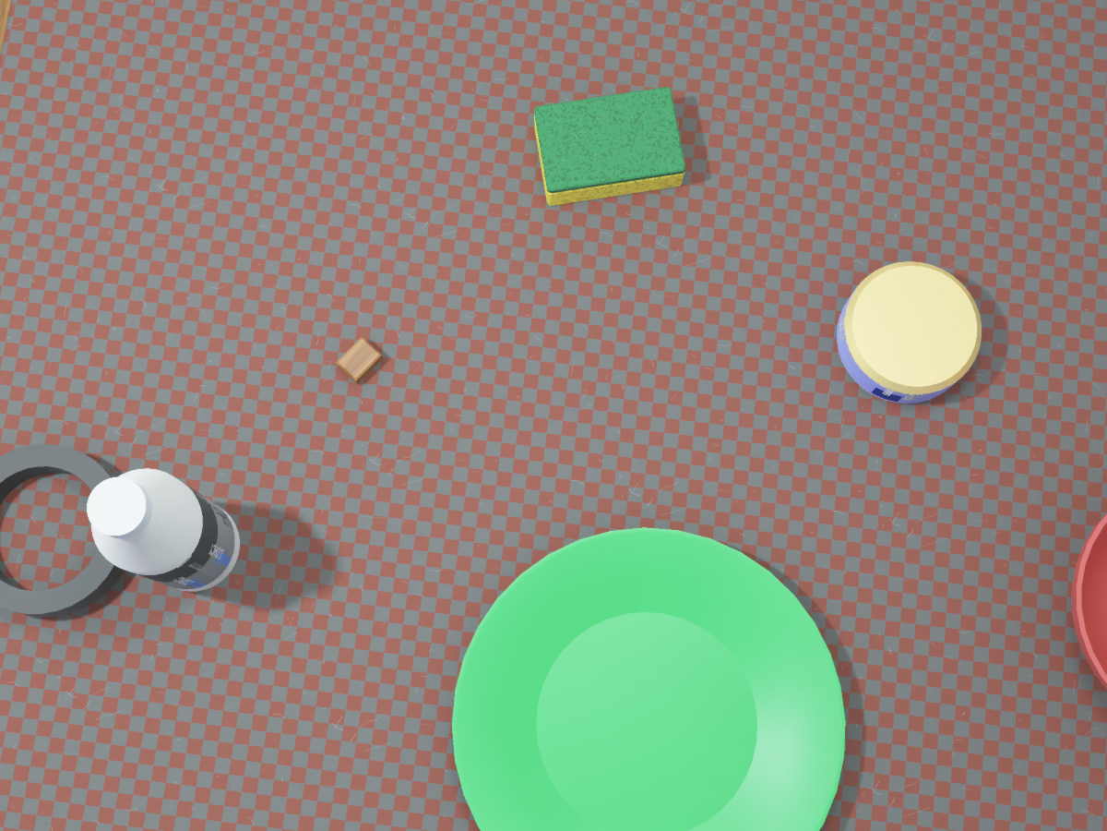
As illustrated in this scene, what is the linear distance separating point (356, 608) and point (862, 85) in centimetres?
47.4

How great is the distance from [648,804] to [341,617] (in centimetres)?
21.8

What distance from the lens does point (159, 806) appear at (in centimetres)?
90.5

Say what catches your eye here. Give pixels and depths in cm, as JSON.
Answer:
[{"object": "plate", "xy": [648, 695], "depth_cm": 91.5}]

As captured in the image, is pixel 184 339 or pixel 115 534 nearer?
pixel 115 534

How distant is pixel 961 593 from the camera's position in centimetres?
93.2

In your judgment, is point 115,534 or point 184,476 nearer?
point 115,534

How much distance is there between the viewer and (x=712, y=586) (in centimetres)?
92.0

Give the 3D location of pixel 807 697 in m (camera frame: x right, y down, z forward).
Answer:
(0.152, 0.169, 0.904)

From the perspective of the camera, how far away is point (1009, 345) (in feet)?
3.162

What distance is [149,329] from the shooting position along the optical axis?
0.964 m

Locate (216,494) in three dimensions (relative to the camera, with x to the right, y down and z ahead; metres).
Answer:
(-0.211, 0.049, 0.943)

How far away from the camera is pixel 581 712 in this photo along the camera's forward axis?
0.913 m

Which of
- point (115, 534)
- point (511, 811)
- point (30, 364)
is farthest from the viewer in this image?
point (30, 364)

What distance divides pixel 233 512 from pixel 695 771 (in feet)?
1.066

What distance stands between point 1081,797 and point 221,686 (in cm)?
52.4

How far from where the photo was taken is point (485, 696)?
2.963 ft

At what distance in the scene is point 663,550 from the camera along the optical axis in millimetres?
919
